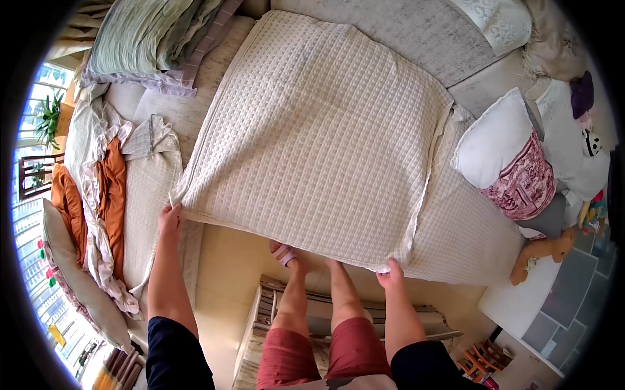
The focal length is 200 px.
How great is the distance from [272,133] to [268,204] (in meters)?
0.18

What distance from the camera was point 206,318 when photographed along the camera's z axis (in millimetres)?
1011

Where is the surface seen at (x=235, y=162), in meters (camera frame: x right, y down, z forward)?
(-0.209, -0.087, 0.472)

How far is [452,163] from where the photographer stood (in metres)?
0.61

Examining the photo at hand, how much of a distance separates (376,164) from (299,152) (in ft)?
0.73

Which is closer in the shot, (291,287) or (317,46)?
(317,46)

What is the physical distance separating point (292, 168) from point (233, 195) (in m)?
0.18

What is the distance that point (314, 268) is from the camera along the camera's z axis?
41.90 inches

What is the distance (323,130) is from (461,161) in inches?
20.13

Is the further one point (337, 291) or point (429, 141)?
point (337, 291)

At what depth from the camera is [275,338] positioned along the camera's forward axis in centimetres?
49.9

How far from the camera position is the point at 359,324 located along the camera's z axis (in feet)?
1.74

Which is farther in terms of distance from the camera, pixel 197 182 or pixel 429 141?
pixel 429 141

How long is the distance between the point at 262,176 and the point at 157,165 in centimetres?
34.5

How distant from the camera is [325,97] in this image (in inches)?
18.84

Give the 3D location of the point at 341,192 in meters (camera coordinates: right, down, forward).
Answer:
(0.064, -0.012, 0.557)

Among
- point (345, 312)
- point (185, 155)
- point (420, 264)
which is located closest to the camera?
point (185, 155)

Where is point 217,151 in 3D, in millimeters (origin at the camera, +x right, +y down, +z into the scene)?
(-261, -116, 465)

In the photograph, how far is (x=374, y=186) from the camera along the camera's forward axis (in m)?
0.57

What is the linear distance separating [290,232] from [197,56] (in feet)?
1.93

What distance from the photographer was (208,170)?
46.6 cm

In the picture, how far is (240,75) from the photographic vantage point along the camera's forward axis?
0.45m

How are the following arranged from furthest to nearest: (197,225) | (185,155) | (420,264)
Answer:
(197,225) > (420,264) > (185,155)
